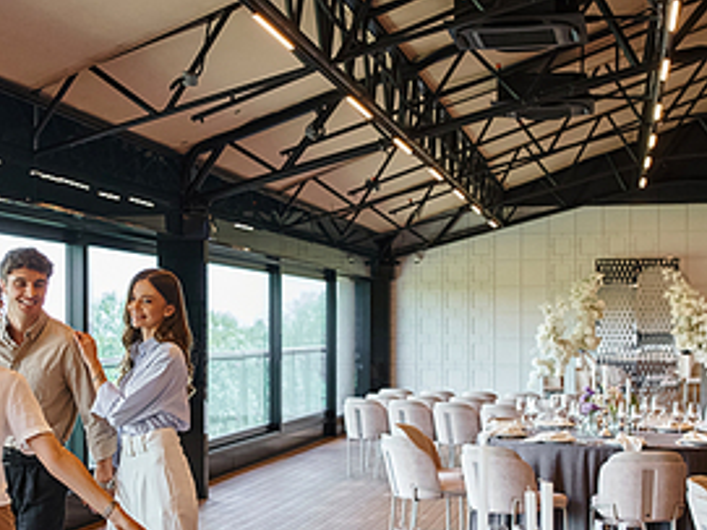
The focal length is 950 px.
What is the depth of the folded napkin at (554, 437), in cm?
729.7
